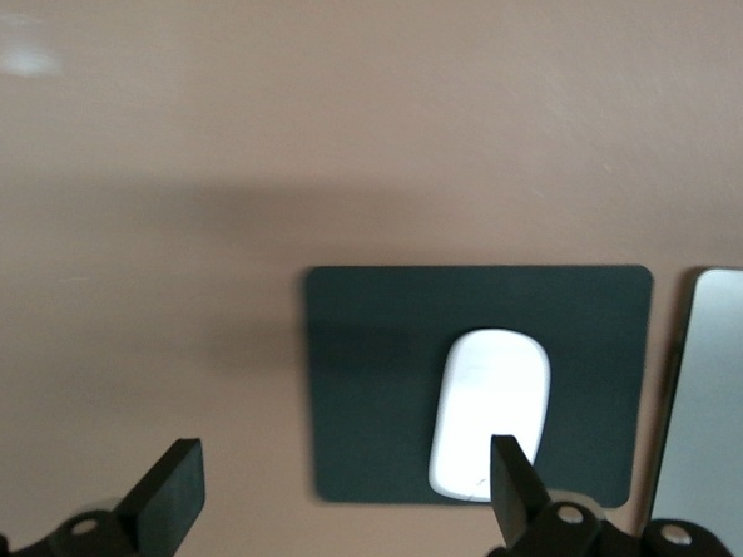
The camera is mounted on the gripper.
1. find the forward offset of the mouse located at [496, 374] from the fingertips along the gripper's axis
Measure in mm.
126 mm.
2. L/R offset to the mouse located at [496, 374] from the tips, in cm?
Right: 8.0 cm.
